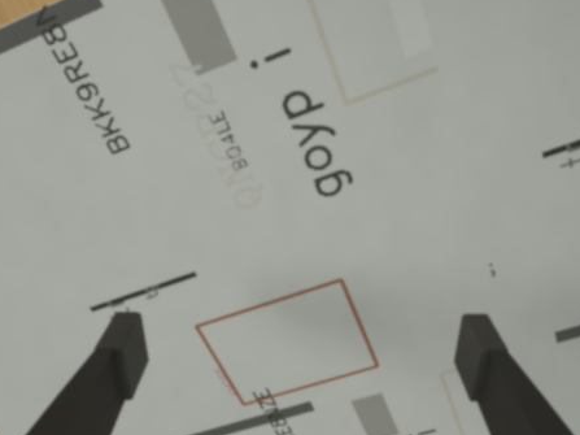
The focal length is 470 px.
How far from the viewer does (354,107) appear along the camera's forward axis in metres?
0.13

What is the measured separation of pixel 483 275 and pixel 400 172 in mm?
47

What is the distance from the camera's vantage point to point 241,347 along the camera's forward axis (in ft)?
0.55

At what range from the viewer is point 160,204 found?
14.5cm

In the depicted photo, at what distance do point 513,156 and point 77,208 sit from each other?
131 mm

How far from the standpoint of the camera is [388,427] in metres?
0.18

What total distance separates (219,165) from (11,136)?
6.0 centimetres

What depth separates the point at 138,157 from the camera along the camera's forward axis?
0.14 m

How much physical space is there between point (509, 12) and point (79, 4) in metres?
0.11

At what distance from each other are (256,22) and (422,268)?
9.0 centimetres

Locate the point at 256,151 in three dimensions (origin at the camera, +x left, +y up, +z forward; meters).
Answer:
(0.010, 0.019, 0.136)

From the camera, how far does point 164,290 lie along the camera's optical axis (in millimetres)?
159

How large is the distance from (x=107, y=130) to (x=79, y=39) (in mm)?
25

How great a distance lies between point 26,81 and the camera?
0.13 m

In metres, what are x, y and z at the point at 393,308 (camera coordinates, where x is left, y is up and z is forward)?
(-0.035, -0.031, 0.159)

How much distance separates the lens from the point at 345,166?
0.14 metres

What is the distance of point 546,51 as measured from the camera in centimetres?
12.2

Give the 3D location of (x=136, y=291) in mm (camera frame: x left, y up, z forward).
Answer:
(51, -25, 159)
